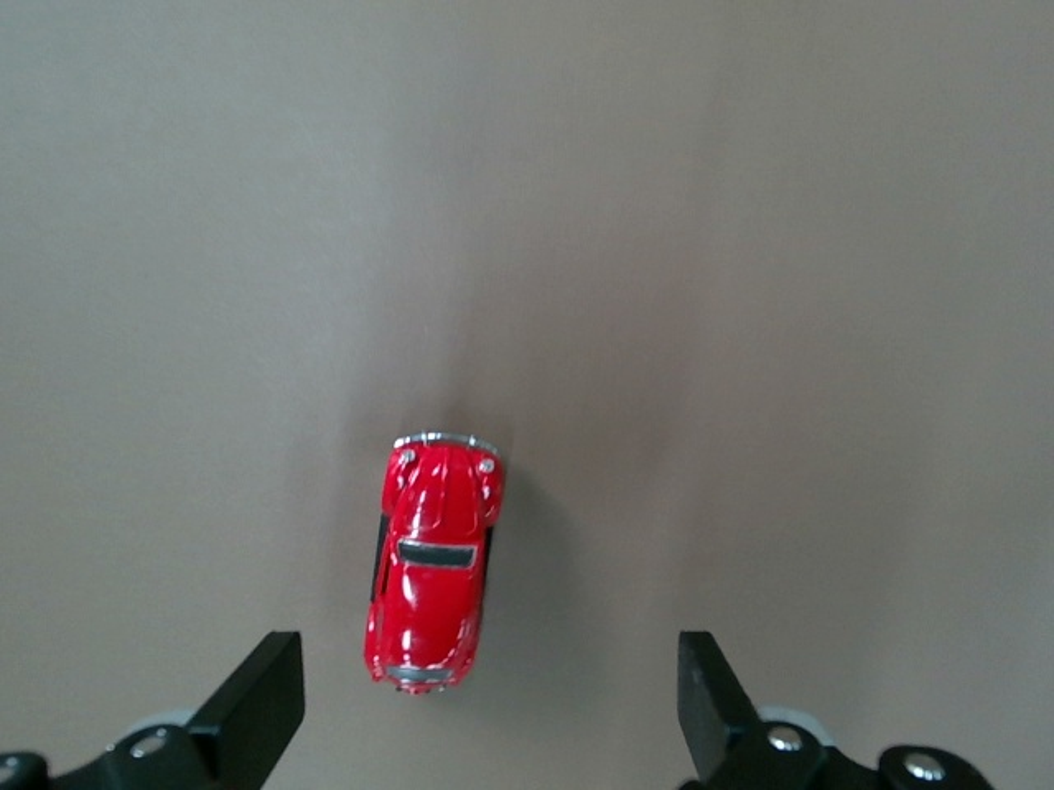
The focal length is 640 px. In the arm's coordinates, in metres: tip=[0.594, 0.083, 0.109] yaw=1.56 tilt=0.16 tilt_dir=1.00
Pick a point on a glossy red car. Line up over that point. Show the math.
Glossy red car: at (445, 481)
Going straight down, the gripper lands at: (476, 528)
Offset right in the picture ~ -0.011 m
Offset up in the picture ~ 0.019 m
Picture right, in the arm's axes = (cos(yaw), sin(yaw)) = (cos(1.56), sin(1.56)) = (0.011, 1.000)
Picture up, in the arm's axes = (-sin(yaw), cos(yaw)) = (-1.000, 0.011)
Move = offset right * picture right + offset up * picture up = -0.011 * (0.011, 1.000) + 0.019 * (-1.000, 0.011) = (-0.019, -0.011) m
Target = tip + move = (0.594, 0.083) + (-0.019, -0.011) = (0.575, 0.072) m
Length of the move = sqrt((-0.019)**2 + (-0.011)**2) = 0.022 m
Lined up to begin with (within 0.02 m)? 0.022 >= 0.02, so no
